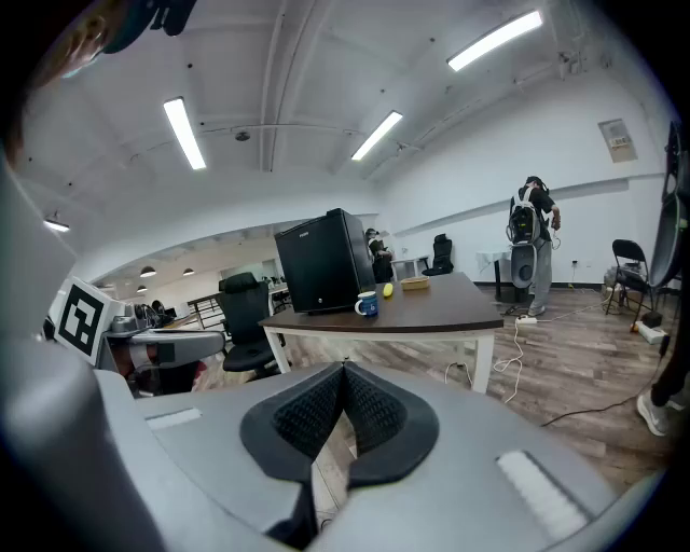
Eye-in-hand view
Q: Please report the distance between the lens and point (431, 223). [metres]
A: around 3.464 m
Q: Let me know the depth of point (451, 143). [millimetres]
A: around 2383 mm
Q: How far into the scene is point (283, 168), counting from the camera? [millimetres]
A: around 3271 mm
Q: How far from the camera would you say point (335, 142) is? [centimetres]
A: around 290.4 cm
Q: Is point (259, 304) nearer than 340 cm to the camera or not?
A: yes
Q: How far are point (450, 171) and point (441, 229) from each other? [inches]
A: around 48.9 in
